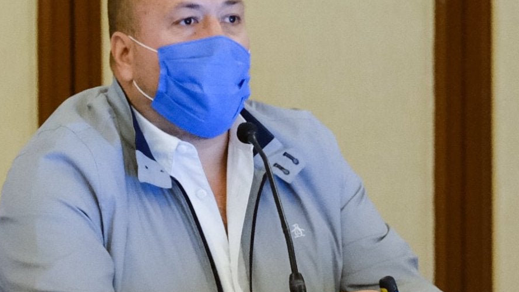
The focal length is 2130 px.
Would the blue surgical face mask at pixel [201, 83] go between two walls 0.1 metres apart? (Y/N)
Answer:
N
